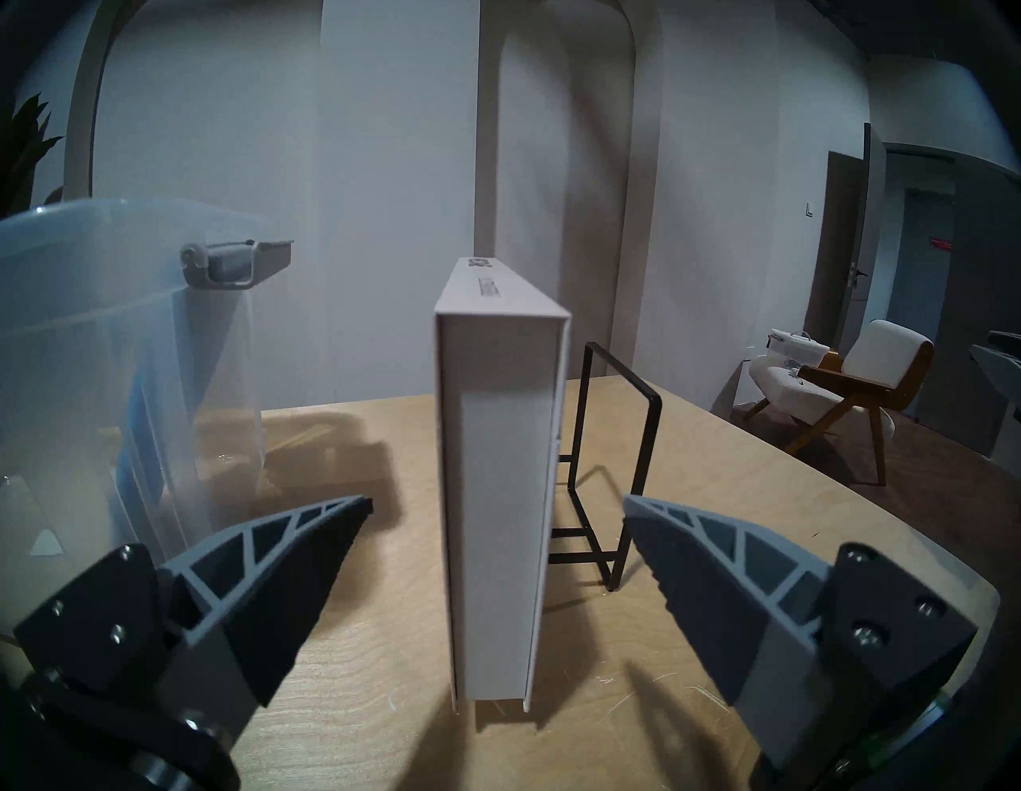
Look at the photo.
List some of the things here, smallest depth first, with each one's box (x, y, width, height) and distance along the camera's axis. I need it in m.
white book: [435, 258, 135, 453]; 0.090 m
black metal bookend: [549, 342, 113, 249]; 0.273 m
white armchair: [745, 320, 189, 166]; 1.829 m

